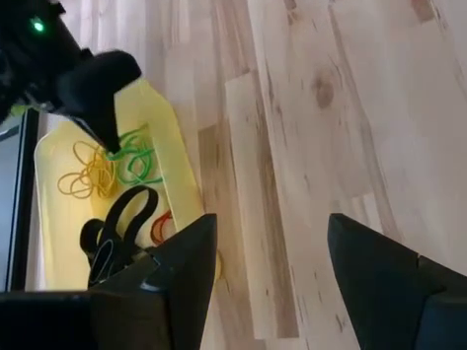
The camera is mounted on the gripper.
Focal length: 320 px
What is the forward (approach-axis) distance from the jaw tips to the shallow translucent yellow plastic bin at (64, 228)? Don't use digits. twenty-six centimetres
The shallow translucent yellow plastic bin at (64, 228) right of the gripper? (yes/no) no
